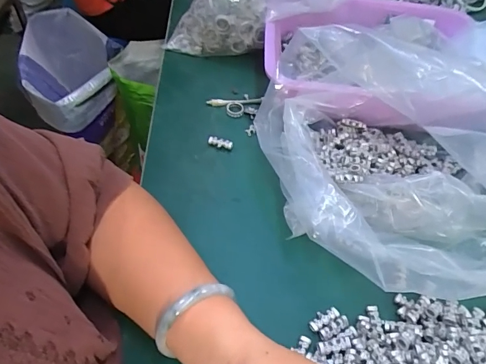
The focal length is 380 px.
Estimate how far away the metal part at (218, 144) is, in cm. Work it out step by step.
Edge pixels: (207, 139), (233, 146)
Actual span ≈ 3.2 cm
Span in pixels = √((233 - 207)² + (146 - 139)²) = 27 px
Distance from the camera = focal length × actual span / span in pixels = 380 × 3.2 / 27 = 45.0 cm
